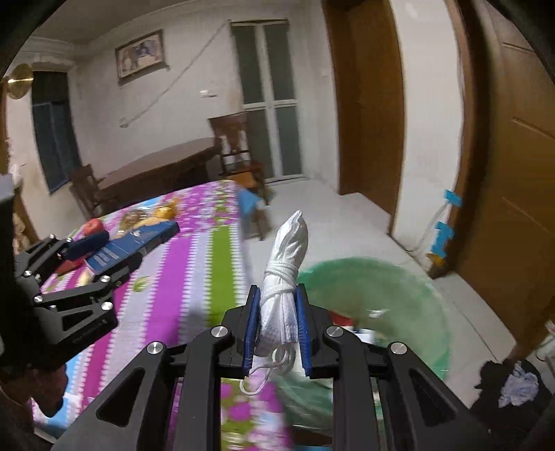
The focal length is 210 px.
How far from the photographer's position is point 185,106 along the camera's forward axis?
186.4cm

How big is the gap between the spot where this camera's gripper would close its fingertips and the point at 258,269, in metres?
1.307

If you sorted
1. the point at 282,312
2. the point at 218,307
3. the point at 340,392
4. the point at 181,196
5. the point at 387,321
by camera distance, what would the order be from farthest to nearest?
1. the point at 181,196
2. the point at 387,321
3. the point at 218,307
4. the point at 282,312
5. the point at 340,392

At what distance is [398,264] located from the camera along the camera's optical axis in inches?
50.52

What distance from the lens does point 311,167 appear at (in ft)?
8.741

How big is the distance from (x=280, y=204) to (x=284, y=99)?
51.27 inches

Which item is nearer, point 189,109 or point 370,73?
point 370,73

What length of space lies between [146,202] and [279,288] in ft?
2.481

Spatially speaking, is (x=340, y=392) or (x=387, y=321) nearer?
(x=340, y=392)

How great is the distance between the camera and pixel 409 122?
988 millimetres

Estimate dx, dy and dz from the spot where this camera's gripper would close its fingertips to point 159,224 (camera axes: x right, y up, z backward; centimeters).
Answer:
(-12.4, 5.0, -6.8)

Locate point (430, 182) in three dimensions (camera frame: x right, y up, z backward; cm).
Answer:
(90.1, 32.3, -99.1)

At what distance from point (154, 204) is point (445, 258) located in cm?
152.5

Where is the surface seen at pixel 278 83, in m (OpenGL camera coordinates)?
(0.010, 1.800, -2.028)

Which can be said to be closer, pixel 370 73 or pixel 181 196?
pixel 181 196

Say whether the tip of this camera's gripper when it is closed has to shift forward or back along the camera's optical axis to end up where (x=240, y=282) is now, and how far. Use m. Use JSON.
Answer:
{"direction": "forward", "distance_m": 0.166}

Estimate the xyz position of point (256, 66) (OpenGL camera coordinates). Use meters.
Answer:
(-0.243, 1.953, -1.848)

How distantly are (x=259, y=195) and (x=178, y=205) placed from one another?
184.8cm

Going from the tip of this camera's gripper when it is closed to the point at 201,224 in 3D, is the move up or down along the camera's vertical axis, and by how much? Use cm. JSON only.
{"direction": "up", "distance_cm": 6.5}

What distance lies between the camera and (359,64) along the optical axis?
1390mm

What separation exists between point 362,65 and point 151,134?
7.621 feet

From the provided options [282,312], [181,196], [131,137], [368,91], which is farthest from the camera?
[131,137]

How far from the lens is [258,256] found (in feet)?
5.030

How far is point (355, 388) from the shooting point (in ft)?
0.166

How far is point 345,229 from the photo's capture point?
66.48 inches

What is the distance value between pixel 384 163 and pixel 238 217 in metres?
1.695

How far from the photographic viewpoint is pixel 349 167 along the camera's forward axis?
2064 millimetres
